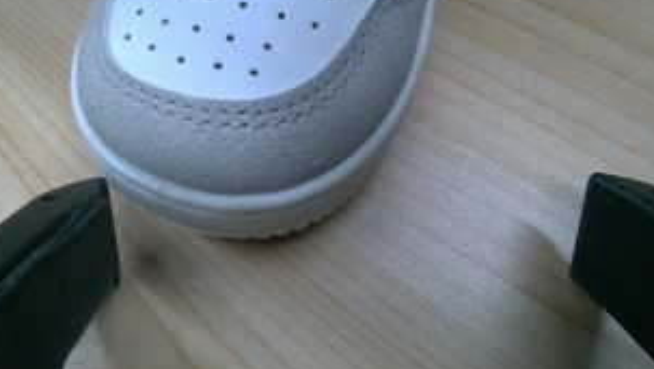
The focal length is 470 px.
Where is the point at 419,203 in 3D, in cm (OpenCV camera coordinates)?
(2.2, 0.4, 11.2)

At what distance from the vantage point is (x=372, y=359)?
98mm

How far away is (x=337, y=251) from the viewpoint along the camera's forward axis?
0.349ft

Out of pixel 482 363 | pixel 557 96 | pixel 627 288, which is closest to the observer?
pixel 627 288

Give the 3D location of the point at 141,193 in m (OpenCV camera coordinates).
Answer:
(-0.033, 0.001, 0.081)

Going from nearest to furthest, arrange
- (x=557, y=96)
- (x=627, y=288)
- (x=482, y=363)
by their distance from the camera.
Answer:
1. (x=627, y=288)
2. (x=482, y=363)
3. (x=557, y=96)

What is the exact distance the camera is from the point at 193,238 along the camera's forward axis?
0.106 m

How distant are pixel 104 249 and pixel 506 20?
0.120 metres

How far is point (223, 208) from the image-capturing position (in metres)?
0.085

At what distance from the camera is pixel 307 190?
0.289 ft

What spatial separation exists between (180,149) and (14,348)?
3.8 centimetres

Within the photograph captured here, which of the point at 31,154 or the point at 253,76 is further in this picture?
the point at 31,154

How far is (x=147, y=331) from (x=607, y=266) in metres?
0.088

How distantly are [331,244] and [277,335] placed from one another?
0.023 meters

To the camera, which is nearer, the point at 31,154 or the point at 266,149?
the point at 266,149

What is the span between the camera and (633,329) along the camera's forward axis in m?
0.079

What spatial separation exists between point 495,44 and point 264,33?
3.03 inches

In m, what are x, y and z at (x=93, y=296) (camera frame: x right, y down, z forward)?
(-0.038, 0.018, 0.075)

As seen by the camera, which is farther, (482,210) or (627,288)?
(482,210)

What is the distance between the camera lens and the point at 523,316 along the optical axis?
4.07 inches

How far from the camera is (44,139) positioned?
0.113 m

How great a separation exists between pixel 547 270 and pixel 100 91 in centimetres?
10.0

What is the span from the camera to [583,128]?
122 millimetres
